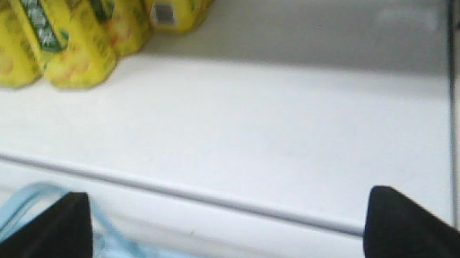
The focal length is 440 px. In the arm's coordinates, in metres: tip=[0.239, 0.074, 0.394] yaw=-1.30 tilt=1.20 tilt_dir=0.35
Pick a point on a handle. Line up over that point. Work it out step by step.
Handle: pixel (3, 223)
Going straight down, the gripper lands: below the picture
Gap right in the picture ~ -0.168 m
Gap up in the picture ~ 0.095 m
Picture right, in the arm's axes = (cos(yaw), sin(yaw)) = (cos(-1.30), sin(-1.30)) = (0.267, -0.964)
Picture up, in the arm's axes = (-sin(yaw), cos(yaw)) = (0.964, 0.267)
Move = gap right * picture right + gap up * picture up = -0.168 * (0.267, -0.964) + 0.095 * (0.964, 0.267) = (0.047, 0.187) m
Target = tip + move = (0.239, 0.074) + (0.047, 0.187) = (0.286, 0.261) m
Length of the move = sqrt(0.047**2 + 0.187**2) = 0.193 m
Lined up before the move (within 0.02 m)? 0.193 >= 0.02, so no
